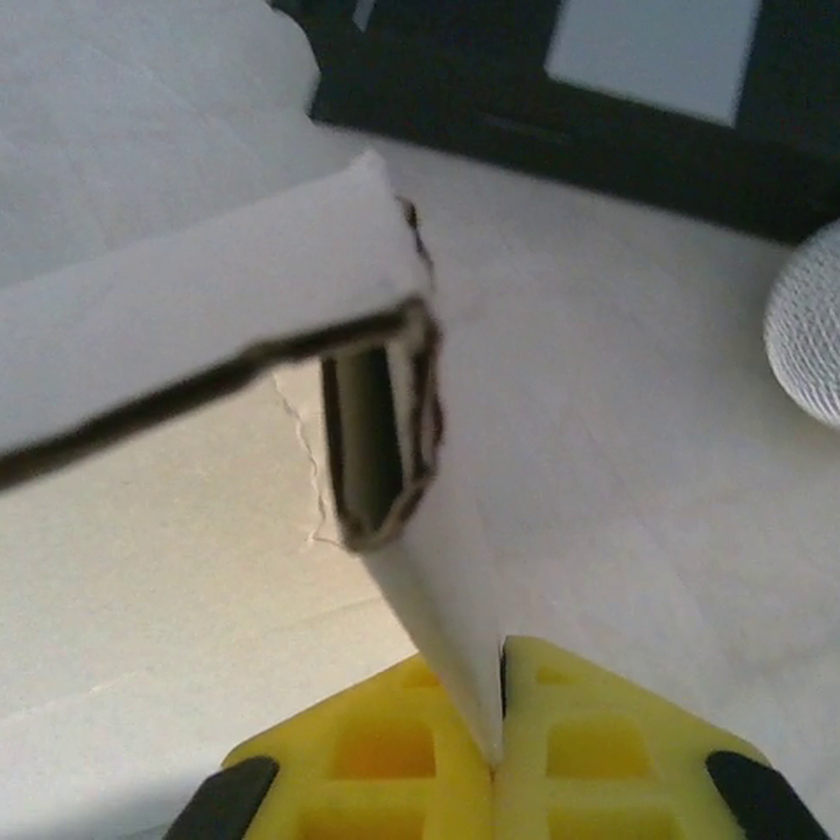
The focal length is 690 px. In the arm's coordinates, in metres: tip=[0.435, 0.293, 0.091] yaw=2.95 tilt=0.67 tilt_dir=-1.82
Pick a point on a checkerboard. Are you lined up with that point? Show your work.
Checkerboard: pixel (772, 118)
Going straight down, the gripper lands at: (475, 633)
Error right in the picture ≈ 0.061 m
Error up in the picture ≈ 0.106 m
Picture right, in the arm's axes = (cos(yaw), sin(yaw)) = (cos(2.95), sin(2.95)) = (-0.982, 0.190)
Picture up, in the arm's axes = (-sin(yaw), cos(yaw)) = (-0.190, -0.982)
Move = error right * picture right + error up * picture up = 0.061 * (-0.982, 0.190) + 0.106 * (-0.190, -0.982) = (-0.080, -0.093) m
Goal = tip + move = (0.435, 0.293) + (-0.080, -0.093) = (0.355, 0.200) m
Distance to move = sqrt((-0.080)^2 + (-0.093)^2) = 0.123 m
Lined up (within 0.02 m)? 0.123 >= 0.02, so no
